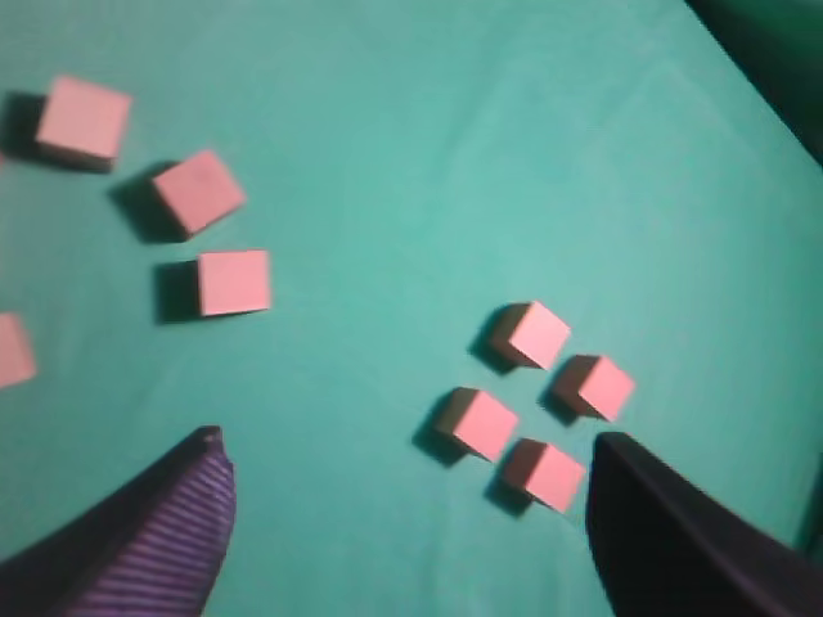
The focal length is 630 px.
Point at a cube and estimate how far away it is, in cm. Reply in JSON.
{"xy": [9, 350], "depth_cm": 28.8}
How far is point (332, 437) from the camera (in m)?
0.35
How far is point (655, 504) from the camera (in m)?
0.09
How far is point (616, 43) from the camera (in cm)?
44.8
